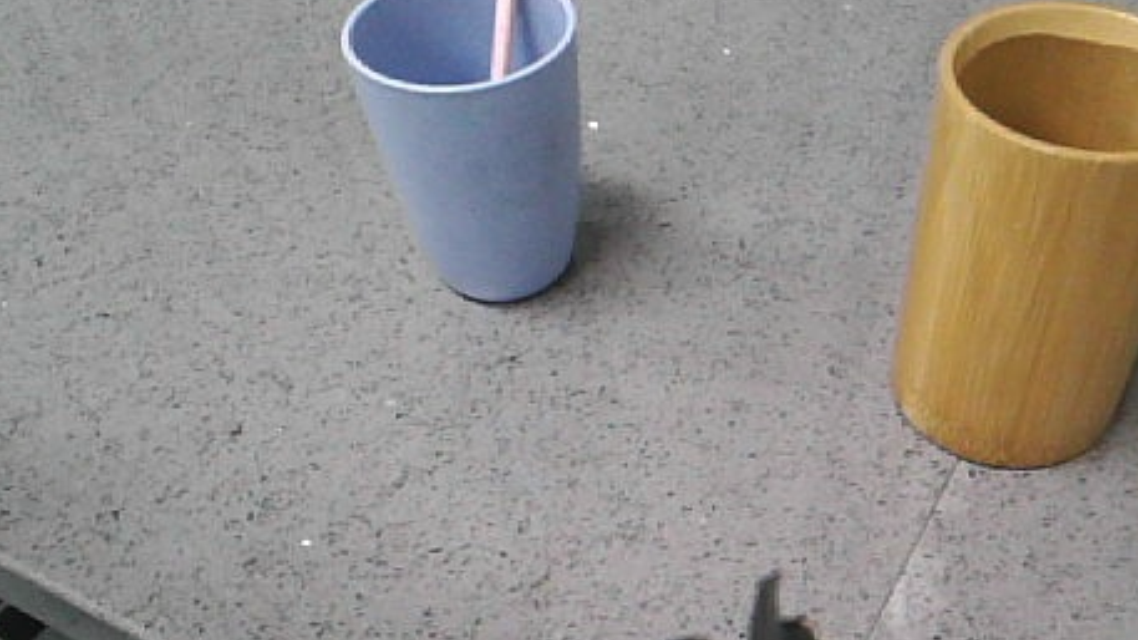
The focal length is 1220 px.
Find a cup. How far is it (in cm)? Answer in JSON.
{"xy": [1079, 115], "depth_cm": 39.6}
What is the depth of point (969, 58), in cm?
37.0
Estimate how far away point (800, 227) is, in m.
0.509
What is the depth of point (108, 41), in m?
0.607
